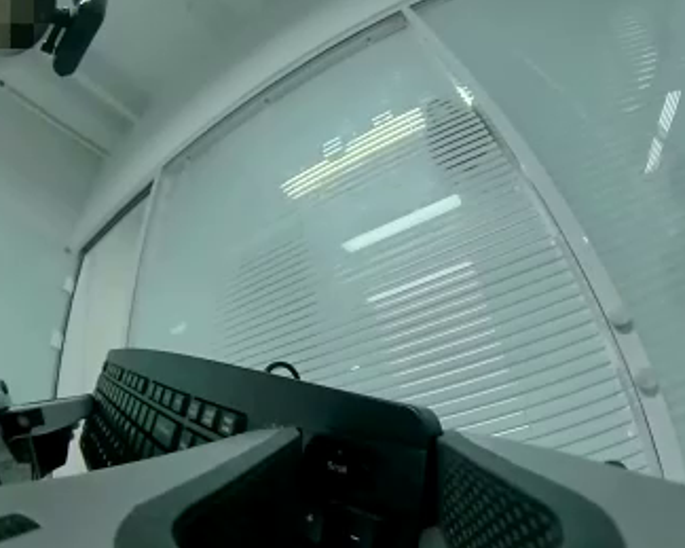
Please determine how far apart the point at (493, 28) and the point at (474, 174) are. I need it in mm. approximately 511 millimeters
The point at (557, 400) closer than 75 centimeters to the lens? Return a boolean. true
